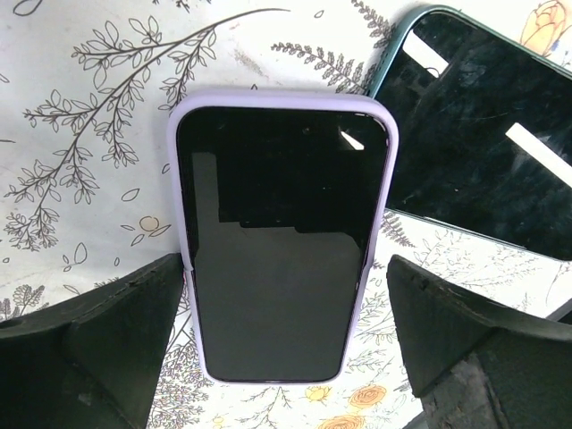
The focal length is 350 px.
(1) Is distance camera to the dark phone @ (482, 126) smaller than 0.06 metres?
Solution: no
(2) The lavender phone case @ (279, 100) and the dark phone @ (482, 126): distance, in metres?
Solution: Close to 0.08 metres.
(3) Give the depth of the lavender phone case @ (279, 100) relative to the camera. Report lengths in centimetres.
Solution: About 11 centimetres from the camera.
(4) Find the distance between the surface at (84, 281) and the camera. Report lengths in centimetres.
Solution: The camera is 15 centimetres from the surface at (84, 281).
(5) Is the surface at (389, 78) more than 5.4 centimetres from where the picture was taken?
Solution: yes
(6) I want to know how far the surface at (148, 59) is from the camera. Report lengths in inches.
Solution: Close to 4 inches.
